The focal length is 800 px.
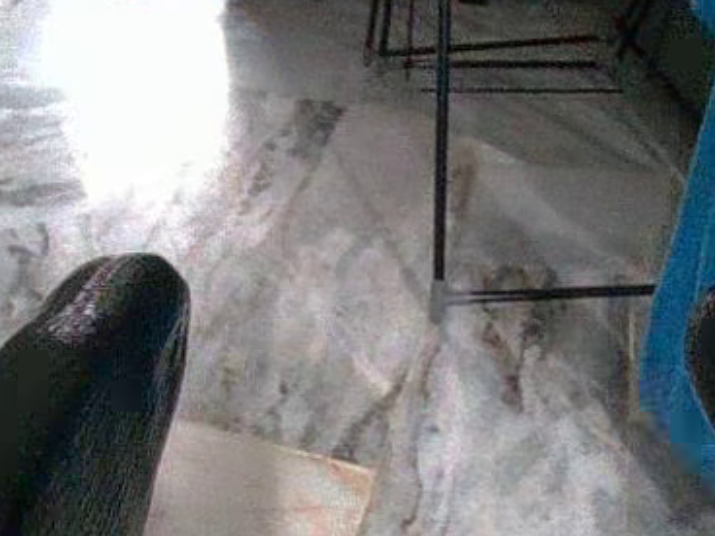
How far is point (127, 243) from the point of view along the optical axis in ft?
4.166

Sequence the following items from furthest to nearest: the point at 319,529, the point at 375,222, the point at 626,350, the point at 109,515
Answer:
the point at 375,222 > the point at 626,350 > the point at 319,529 > the point at 109,515

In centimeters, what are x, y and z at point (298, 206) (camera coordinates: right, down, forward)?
(-9.9, -10.4, 135.2)

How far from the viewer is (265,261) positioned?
1.245 meters

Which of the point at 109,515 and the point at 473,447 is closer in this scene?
the point at 109,515

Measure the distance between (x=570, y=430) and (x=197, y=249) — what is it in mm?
627

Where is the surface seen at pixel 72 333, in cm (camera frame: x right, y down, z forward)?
(-2.7, 0.6, 7.8)

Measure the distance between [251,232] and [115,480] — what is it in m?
1.233

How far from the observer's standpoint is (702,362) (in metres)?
0.098

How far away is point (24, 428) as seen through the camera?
0.066 metres

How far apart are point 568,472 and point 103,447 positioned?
96.1 centimetres

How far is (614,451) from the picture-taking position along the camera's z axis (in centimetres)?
98.8

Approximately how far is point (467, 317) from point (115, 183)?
65.8 cm

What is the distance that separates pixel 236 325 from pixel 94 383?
1.079m

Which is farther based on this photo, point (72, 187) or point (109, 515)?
point (72, 187)

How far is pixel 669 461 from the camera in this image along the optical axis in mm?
977

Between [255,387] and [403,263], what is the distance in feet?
1.069

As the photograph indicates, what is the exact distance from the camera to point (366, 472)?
3.148 feet

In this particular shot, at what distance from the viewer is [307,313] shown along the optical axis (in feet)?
3.804

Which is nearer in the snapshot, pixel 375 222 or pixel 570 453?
pixel 570 453

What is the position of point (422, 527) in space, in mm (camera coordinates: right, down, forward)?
(75, 296, 908)

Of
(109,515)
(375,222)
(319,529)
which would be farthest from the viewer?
(375,222)

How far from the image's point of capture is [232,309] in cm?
116.4
